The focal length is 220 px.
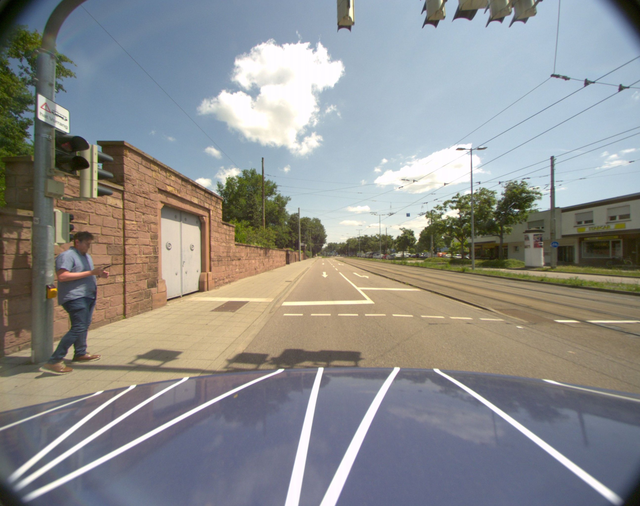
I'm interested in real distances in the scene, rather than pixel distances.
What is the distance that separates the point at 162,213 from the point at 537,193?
31.9m

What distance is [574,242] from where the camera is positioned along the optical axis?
27366mm

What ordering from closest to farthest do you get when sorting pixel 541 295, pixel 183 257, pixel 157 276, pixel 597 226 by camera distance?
pixel 157 276 < pixel 183 257 < pixel 541 295 < pixel 597 226

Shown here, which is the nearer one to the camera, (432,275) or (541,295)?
(541,295)

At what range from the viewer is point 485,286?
455 inches

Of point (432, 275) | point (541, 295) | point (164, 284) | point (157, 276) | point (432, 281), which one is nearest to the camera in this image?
point (157, 276)

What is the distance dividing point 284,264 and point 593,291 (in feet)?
75.1

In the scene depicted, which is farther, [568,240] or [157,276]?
[568,240]

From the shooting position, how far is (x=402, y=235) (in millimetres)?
59936

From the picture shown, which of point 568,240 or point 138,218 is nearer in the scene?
point 138,218

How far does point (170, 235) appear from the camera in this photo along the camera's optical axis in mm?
6968

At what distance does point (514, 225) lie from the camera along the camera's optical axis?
33698 millimetres

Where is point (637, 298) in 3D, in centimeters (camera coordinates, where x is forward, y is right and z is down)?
(814, 1147, 157)

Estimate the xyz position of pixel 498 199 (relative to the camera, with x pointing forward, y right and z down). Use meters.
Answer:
(28.87, 22.77, -7.17)

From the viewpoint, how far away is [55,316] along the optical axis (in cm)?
276

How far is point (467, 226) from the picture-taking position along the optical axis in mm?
32710

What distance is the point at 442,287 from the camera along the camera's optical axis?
11.2 metres

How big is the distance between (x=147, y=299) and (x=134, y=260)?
40.9 inches

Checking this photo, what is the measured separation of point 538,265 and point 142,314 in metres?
32.2

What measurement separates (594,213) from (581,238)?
4362 millimetres

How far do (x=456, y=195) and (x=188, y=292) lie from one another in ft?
134

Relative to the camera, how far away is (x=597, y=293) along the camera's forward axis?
9.25 metres

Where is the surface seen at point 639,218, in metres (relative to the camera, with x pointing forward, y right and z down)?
(20.39, 28.91, -3.37)
